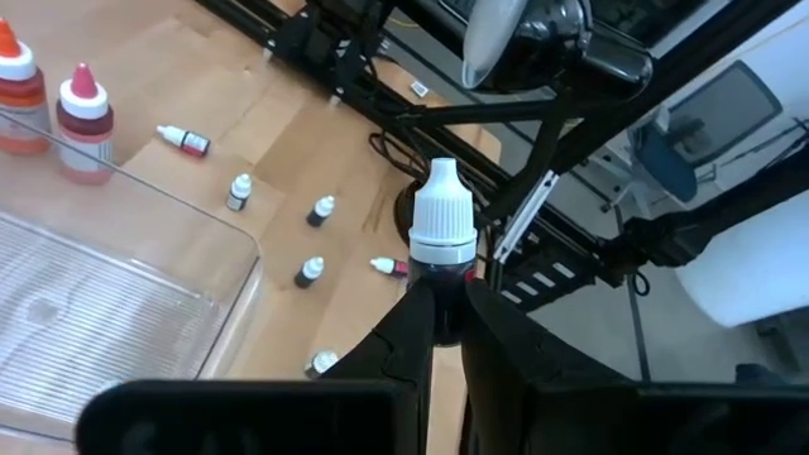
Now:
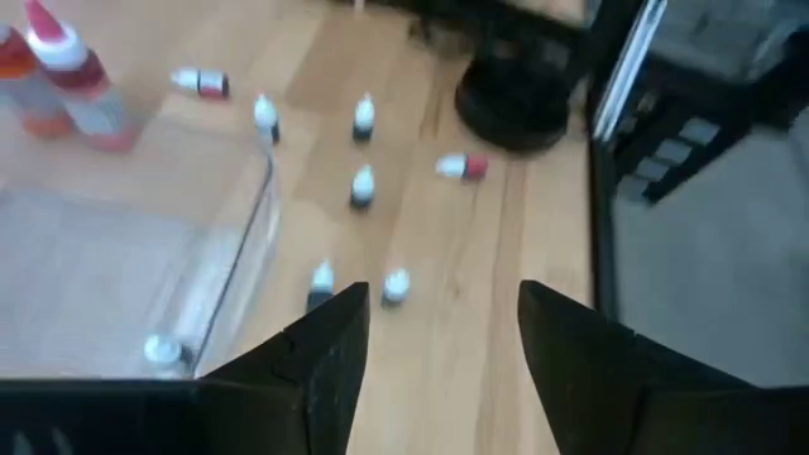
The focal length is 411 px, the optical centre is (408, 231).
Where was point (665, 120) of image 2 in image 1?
[540, 257]
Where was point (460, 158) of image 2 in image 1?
[391, 257]
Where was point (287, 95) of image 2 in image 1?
[258, 167]
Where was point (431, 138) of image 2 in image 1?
[371, 234]
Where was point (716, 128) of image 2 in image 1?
[571, 273]
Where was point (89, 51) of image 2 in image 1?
[109, 108]
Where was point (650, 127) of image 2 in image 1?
[530, 257]
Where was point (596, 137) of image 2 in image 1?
[494, 257]
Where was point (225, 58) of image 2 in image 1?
[209, 120]
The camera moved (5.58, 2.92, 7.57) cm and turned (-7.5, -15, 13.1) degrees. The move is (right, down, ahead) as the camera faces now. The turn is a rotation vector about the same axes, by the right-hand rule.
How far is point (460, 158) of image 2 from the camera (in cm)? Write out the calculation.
In image 1: (391, 257)
Lens distortion: small
Without the rotation = (391, 257) rotated by (7.5, 15, -13.1) degrees = (500, 194)
Parallax in x = 500 - 460 = 40 px
Pixels from centre = 500 - 408 = 92 px
Depth = (focal length * move right - pixels from centre * move ahead) / parallax = (411 * 5.58 - 92 * 7.57) / 40 = (2293.38 - 696.44) / 40 = 1596.94 / 40 = 39.9 cm
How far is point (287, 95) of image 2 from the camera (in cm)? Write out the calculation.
In image 1: (258, 167)
Lens distortion: small
Without the rotation = (258, 167) rotated by (7.5, 15, -13.1) degrees = (353, 139)
Parallax in x = 353 - 287 = 66 px
Pixels from centre = 353 - 408 = -55 px
Depth = (focal length * move right - pixels from centre * move ahead) / parallax = (411 * 5.58 - (-55) * 7.57) / 66 = (2293.38 - (-416.35)) / 66 = 2709.73 / 66 = 41.1 cm
